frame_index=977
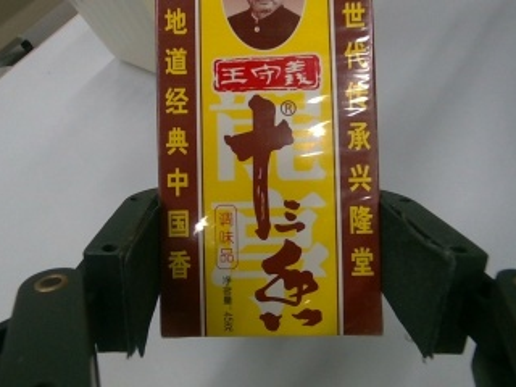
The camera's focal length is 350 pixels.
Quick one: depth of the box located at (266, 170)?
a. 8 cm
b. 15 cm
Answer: a.
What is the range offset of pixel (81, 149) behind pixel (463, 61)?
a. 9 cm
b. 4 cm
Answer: b.
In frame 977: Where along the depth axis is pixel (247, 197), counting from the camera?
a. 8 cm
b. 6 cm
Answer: a.
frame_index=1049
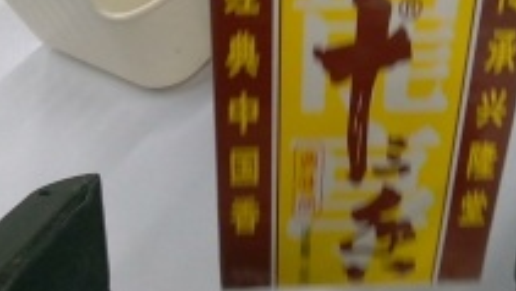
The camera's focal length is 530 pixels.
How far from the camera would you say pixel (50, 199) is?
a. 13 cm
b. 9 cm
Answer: b.
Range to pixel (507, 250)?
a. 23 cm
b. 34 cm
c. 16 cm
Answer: c.
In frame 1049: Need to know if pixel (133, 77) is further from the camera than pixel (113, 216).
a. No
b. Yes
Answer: b.
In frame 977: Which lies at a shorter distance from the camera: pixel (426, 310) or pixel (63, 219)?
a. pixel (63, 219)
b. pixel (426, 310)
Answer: b.
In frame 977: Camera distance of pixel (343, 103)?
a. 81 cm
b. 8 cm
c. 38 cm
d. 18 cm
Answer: b.
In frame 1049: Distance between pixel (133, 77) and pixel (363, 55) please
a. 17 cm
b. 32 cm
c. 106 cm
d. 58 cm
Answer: a.
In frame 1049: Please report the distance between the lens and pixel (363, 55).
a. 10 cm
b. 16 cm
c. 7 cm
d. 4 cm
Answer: a.
